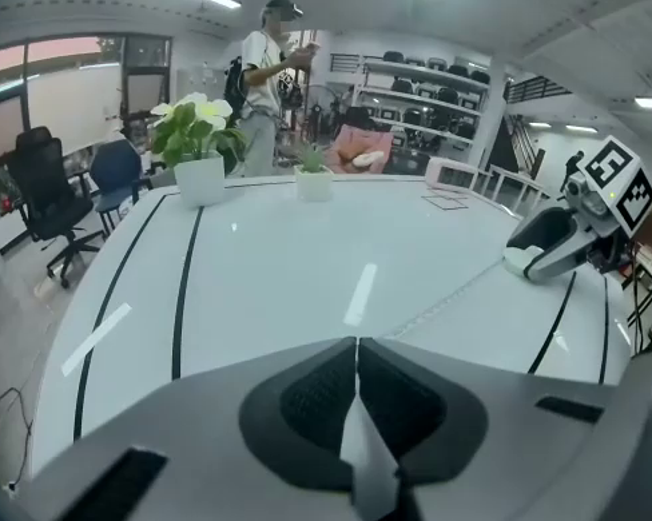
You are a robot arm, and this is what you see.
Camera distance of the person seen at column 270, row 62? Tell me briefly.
83.9 cm from the camera.
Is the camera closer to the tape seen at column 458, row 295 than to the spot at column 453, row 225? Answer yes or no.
yes
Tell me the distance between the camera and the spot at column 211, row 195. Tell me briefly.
Looks like 27.2 cm.
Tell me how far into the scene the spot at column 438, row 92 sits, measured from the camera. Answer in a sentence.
The spot at column 438, row 92 sits about 216.3 cm away.
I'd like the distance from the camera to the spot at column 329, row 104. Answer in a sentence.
The spot at column 329, row 104 sits about 301.6 cm away.
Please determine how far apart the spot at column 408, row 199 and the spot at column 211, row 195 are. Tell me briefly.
~34.7 cm
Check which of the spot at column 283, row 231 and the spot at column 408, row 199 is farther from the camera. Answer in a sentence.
The spot at column 408, row 199 is the farther one.
